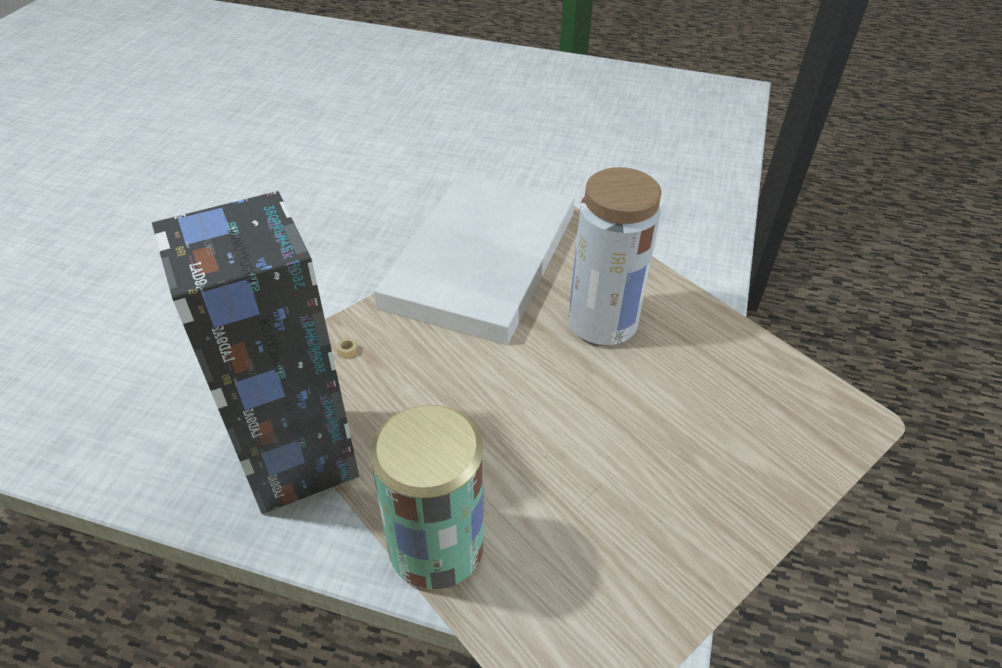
As seen in the photo, which lies farther from the camera: the point at [190, 364] or the point at [971, 4]?
the point at [971, 4]
From the camera, how far is the box @ [477, 257], in mm?
705 mm
How far into the scene is the can @ [430, 494], counting from the camera, in mm?
413 mm
